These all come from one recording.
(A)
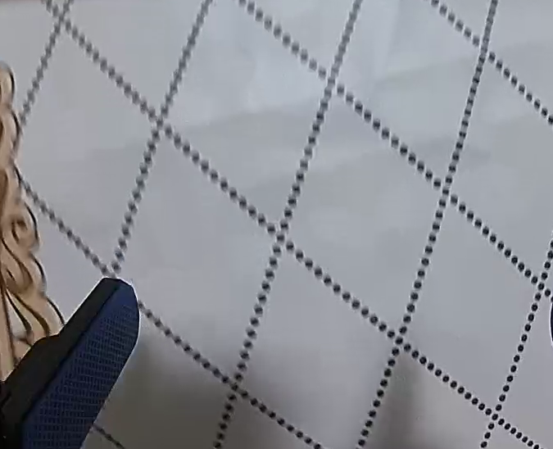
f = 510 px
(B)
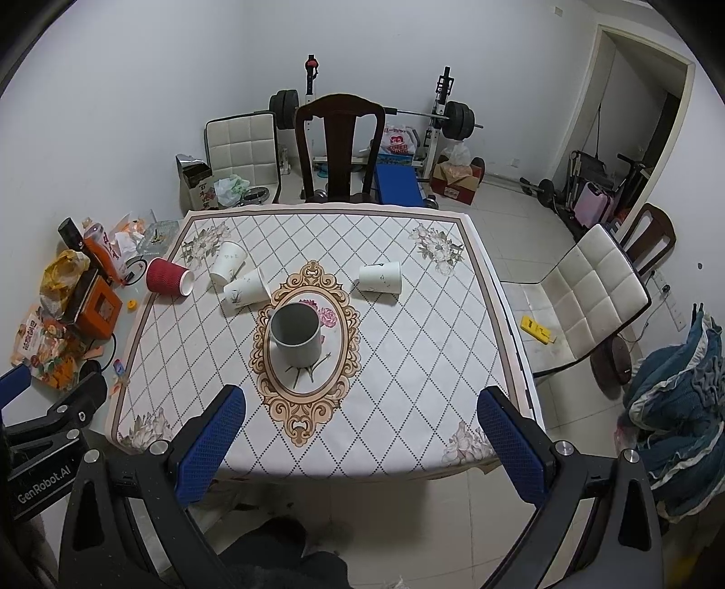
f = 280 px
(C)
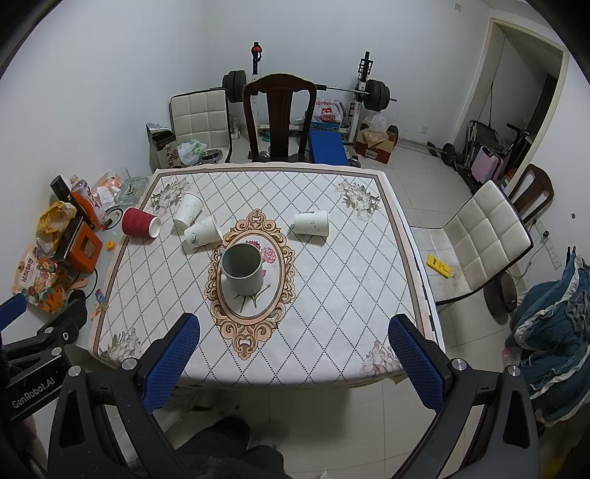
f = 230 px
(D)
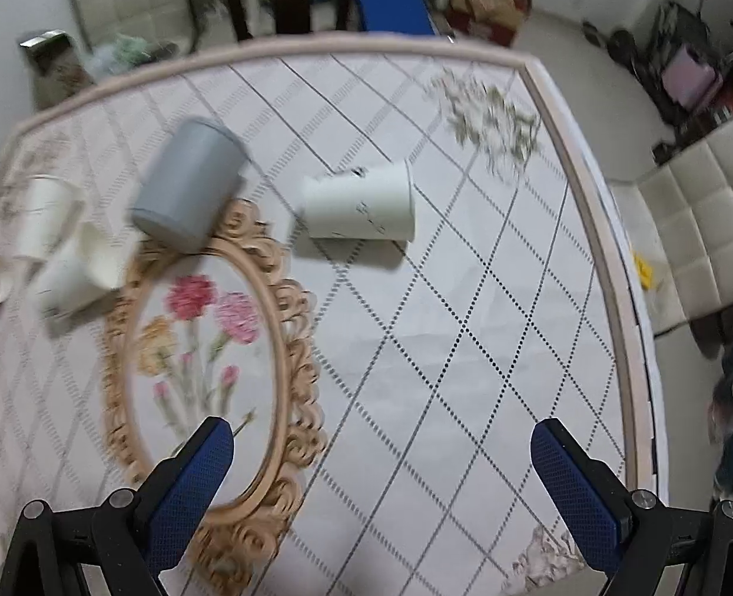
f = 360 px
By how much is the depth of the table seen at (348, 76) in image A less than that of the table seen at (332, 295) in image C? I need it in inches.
13 inches
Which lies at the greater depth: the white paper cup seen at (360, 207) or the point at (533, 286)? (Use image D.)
the point at (533, 286)
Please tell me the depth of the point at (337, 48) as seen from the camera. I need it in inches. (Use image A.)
approx. 7 inches
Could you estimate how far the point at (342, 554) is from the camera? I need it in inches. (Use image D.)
approx. 10 inches
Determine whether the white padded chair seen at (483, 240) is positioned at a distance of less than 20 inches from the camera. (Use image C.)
no
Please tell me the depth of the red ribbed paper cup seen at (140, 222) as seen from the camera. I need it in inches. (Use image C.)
approx. 21 inches
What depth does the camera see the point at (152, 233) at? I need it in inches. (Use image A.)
approx. 7 inches
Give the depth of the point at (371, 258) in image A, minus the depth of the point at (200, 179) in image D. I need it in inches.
-3 inches
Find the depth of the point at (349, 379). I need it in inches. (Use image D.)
approx. 11 inches
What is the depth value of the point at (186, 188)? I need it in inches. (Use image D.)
approx. 10 inches
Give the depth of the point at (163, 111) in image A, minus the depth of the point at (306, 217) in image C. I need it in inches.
-15 inches
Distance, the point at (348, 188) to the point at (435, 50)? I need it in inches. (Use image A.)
approx. 3 inches
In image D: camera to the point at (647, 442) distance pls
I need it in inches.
approx. 11 inches
